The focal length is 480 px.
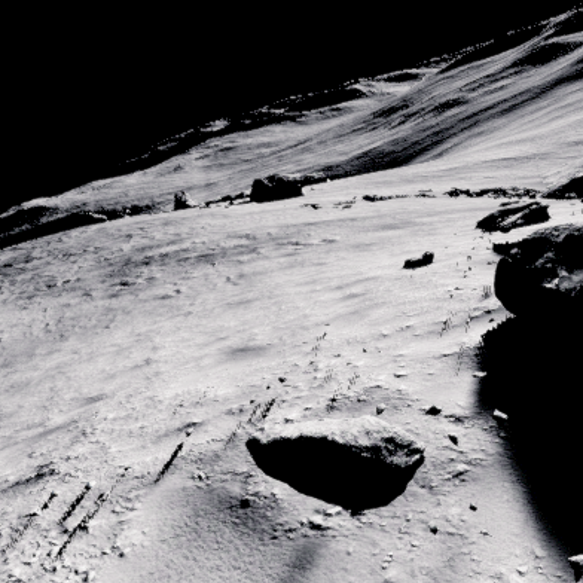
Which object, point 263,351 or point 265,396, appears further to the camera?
point 263,351

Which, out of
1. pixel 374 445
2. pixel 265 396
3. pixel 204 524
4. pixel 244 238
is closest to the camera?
pixel 374 445

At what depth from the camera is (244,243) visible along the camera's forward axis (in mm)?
21991

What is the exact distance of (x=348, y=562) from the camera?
6.77ft

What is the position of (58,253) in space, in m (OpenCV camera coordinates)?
(-19.86, -3.38, 40.78)

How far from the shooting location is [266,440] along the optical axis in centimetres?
205

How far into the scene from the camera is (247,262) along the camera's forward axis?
57.5 ft

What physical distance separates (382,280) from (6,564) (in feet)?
20.2

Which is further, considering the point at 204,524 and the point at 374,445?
the point at 204,524

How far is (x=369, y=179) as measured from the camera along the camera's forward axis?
2339 inches

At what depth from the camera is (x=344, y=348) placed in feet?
16.0

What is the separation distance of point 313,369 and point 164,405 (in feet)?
5.31

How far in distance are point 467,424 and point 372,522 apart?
32.3 inches

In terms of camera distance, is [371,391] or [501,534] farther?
[371,391]

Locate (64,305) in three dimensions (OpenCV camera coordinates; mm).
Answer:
(-9228, 503, 19632)

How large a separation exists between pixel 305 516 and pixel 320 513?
7 cm

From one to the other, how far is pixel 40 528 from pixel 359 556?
1900mm

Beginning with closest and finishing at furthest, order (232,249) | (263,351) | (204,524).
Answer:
(204,524) < (263,351) < (232,249)

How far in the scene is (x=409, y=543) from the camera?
2.06 m

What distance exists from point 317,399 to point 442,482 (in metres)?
1.27

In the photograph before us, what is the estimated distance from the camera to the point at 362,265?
10686 millimetres

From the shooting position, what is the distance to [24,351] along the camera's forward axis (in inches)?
559

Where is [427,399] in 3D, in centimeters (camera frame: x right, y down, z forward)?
(85, 66, 304)
